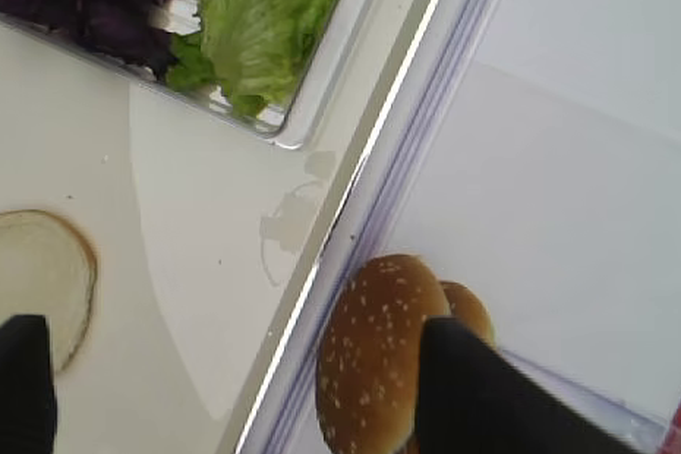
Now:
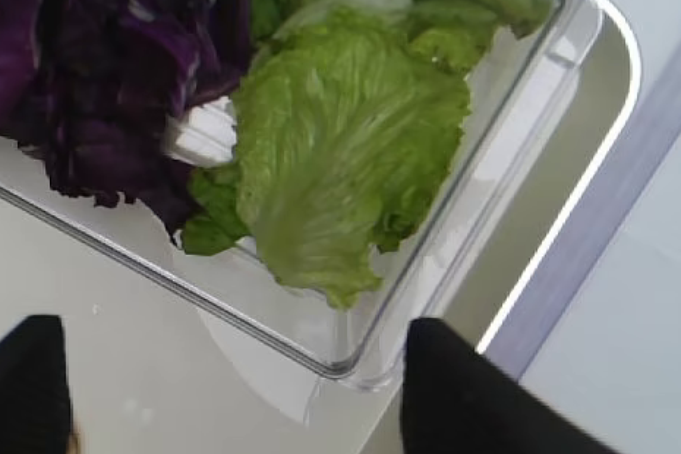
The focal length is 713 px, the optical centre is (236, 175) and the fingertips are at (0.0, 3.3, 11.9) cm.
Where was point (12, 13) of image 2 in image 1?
out of view
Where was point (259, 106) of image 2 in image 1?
out of view
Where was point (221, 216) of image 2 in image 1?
[193, 65]
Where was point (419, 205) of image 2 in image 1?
[320, 22]
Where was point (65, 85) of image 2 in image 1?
out of view
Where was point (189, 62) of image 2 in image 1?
out of view
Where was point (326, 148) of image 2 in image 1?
out of view
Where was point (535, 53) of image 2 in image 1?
out of view
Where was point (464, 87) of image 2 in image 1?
out of view
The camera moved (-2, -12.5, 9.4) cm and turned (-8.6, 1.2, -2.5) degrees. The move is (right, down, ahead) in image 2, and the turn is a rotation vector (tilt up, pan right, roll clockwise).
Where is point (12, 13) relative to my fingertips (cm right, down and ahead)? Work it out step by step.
Match in image 1: out of view, so can't triangulate
Estimated depth ≈ 22.3 cm
Right of the camera = (x − centre x) × depth / focal length = (12 − 236) × 22.3 / 713 = -7.0 cm
Down from the camera = (y − centre y) × depth / focal length = (13 − 175) × 22.3 / 713 = -5.1 cm
Offset = (right, down, depth) − fingertips = (-7.0, -5.1, 22.3) − (0.0, 3.3, 11.9) = (-7.0, -8.4, 10.4) cm
Between the fingers? no
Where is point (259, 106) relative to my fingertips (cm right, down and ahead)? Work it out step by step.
Match in image 1: out of view, so can't triangulate
Estimated depth ≈ 22.8 cm
Right of the camera = (x − centre x) × depth / focal length = (259 − 236) × 22.8 / 713 = 0.7 cm
Down from the camera = (y − centre y) × depth / focal length = (106 − 175) × 22.8 / 713 = -2.2 cm
Offset = (right, down, depth) − fingertips = (0.7, -2.2, 22.8) − (0.0, 3.3, 11.9) = (0.7, -5.5, 10.9) cm
Between the fingers? no
